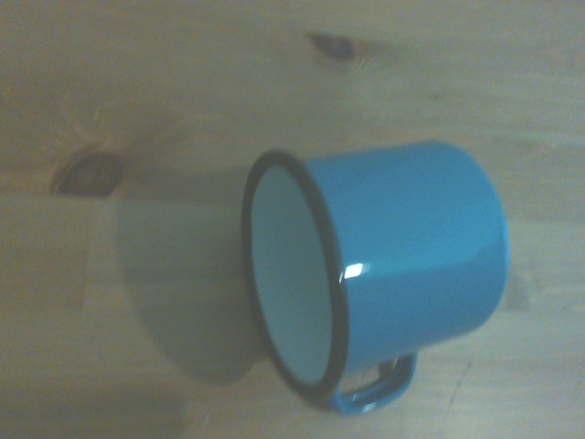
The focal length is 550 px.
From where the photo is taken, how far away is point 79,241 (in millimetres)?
251

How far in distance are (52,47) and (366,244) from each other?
17.8cm

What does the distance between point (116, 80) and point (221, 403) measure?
0.524ft

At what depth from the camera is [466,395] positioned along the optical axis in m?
0.281

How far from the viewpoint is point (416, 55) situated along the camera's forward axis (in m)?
0.318

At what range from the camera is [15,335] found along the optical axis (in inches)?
9.31

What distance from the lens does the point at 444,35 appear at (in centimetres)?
32.6

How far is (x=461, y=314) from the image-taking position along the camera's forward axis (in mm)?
211

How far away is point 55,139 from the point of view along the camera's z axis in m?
0.252

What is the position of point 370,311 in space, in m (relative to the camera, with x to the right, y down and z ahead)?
(0.028, 0.030, 0.193)

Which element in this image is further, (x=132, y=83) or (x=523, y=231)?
(x=523, y=231)

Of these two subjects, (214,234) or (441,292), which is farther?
(214,234)

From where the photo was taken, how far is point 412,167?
21.2 cm

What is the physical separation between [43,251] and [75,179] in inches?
1.36

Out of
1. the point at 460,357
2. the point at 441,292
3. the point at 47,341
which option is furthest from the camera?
the point at 460,357

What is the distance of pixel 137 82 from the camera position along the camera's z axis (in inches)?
10.55

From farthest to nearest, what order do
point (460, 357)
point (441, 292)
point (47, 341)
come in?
point (460, 357) > point (47, 341) > point (441, 292)

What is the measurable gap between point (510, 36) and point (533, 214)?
0.112 meters

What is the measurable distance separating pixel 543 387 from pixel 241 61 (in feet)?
0.764

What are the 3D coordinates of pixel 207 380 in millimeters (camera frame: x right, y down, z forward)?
(-38, 70, 254)

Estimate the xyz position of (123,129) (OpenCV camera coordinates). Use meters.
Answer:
(-0.078, -0.046, 0.262)

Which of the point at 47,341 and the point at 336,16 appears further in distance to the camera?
the point at 336,16

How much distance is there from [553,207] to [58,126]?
26.8cm
